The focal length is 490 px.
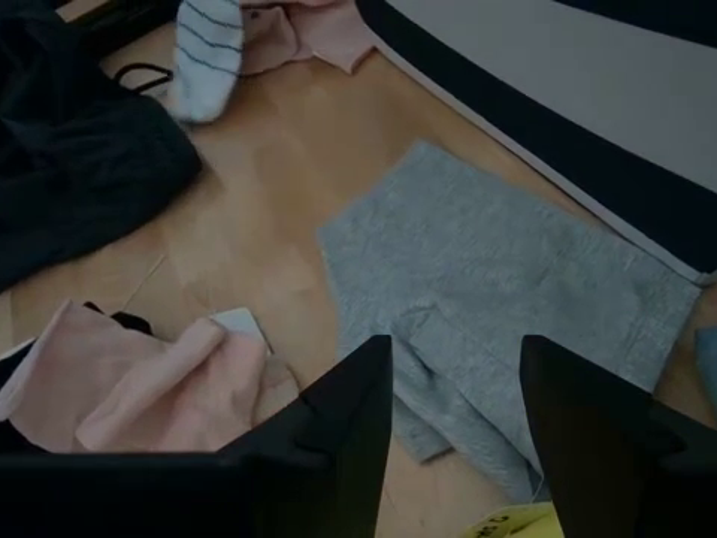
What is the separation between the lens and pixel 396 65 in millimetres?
421

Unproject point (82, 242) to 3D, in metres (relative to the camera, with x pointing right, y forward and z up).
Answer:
(-0.216, 0.406, 0.021)

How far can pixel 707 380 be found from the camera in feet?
0.669

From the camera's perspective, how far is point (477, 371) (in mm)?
224

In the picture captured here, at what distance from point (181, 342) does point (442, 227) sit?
171 mm

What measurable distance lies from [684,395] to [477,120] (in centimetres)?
22.3

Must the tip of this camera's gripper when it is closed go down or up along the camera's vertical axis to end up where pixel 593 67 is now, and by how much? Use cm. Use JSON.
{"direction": "up", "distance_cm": 10.0}

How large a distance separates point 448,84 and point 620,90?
176 millimetres

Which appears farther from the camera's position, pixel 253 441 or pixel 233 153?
pixel 233 153

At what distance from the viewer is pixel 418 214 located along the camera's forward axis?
0.330 metres

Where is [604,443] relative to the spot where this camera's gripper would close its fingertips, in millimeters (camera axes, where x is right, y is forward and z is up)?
(12, -42, -6)

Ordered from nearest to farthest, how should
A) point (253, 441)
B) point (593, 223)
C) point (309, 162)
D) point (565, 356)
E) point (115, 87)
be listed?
1. point (253, 441)
2. point (565, 356)
3. point (593, 223)
4. point (309, 162)
5. point (115, 87)

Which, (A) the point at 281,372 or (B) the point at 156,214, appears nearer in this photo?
(A) the point at 281,372

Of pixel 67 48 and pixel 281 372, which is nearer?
pixel 281 372

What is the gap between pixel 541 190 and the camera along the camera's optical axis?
0.312 m

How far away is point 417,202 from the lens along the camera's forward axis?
1.101 feet

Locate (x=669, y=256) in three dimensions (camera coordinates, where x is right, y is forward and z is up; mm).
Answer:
(166, 241, 7)

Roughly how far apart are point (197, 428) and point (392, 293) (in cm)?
13.1

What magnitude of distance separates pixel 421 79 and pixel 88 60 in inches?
12.04

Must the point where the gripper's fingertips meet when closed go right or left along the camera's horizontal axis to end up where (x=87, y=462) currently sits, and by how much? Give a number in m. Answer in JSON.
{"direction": "left", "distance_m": 0.042}

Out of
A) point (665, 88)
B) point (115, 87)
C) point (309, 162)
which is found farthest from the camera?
point (115, 87)

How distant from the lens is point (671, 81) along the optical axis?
156mm

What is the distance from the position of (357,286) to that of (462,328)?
0.286 ft

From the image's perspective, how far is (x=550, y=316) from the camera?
255mm

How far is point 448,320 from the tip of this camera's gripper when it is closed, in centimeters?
15.3

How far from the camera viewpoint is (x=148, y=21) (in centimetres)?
58.5

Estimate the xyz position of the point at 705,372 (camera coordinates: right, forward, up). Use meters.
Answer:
(0.160, 0.205, -0.048)
